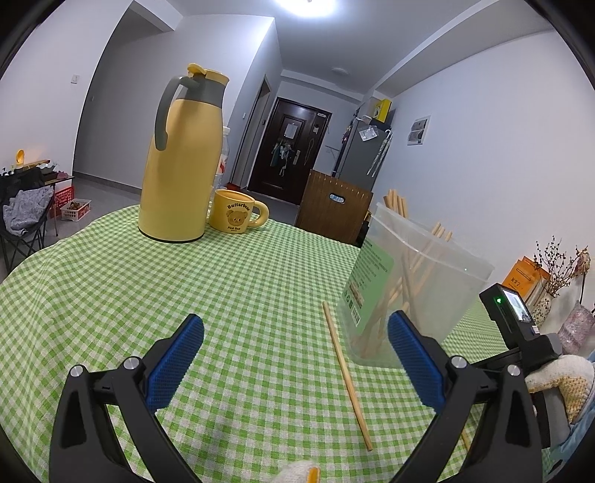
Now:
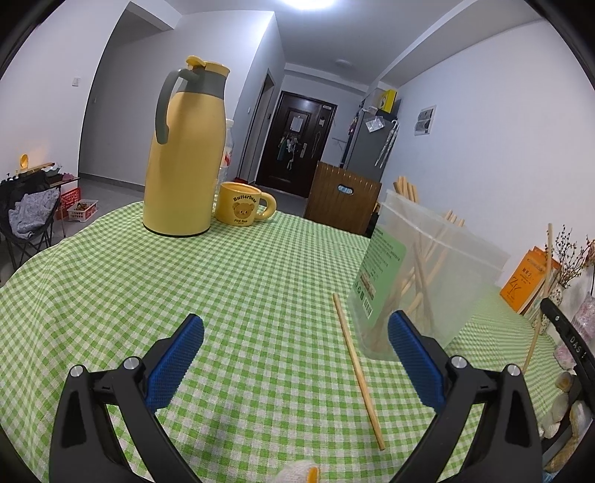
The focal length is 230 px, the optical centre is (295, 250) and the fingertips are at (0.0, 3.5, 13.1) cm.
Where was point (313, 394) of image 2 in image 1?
[303, 397]
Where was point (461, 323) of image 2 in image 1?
[448, 331]
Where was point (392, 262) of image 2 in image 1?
[380, 273]
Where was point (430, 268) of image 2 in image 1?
[417, 279]
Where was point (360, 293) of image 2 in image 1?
[349, 302]
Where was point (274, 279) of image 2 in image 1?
[266, 287]
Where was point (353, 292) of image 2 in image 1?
[342, 301]
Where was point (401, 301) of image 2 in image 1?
[389, 310]
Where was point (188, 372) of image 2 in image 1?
[186, 373]
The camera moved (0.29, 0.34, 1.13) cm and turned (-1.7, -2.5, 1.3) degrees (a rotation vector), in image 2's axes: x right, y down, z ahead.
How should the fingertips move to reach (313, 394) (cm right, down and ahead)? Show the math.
Match in image 1: (303, 397)
Lens distortion: too large to triangulate
Depth by eye ≈ 18.3 cm
Right of the camera ≈ 1.7 cm
Down from the camera ≈ 13.4 cm
Offset = (right, down, depth) - fingertips = (1.7, 13.4, 18.3) - (0.0, 3.5, 13.1) = (1.7, 9.9, 5.2) cm
Is that point where the fingertips would close? no
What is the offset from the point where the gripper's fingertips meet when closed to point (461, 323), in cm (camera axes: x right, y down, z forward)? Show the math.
Match in image 1: (448, 331)
Lens distortion: too large to triangulate
Depth by eye ≈ 21.9 cm
Right of the camera ≈ 20.7 cm
Down from the camera ≈ 9.0 cm
Offset = (right, down, depth) - fingertips = (20.7, 9.0, 21.9) - (0.0, 3.5, 13.1) = (20.7, 5.5, 8.8) cm
Is that point where the fingertips would close? no
